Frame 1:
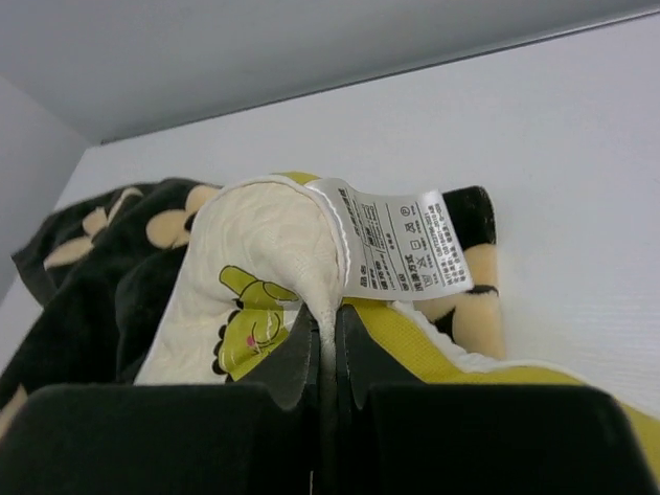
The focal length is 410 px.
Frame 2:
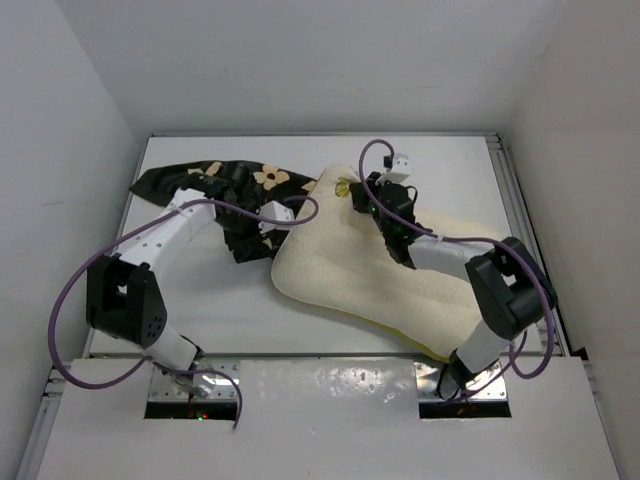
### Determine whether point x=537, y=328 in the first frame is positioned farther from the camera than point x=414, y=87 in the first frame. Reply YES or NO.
NO

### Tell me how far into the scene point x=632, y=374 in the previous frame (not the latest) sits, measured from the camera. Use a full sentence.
Looking through the camera, point x=632, y=374 in the previous frame (not the latest) is about 0.232 m away.

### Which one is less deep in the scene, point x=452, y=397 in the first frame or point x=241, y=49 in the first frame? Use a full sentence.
In the comparison between point x=452, y=397 in the first frame and point x=241, y=49 in the first frame, the closer to the camera is point x=452, y=397 in the first frame.

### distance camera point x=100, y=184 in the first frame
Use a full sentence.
The camera sees point x=100, y=184 in the first frame at a depth of 0.654 m.

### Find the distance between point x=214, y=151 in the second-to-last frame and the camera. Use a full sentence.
Point x=214, y=151 in the second-to-last frame has a depth from the camera of 0.551 m.

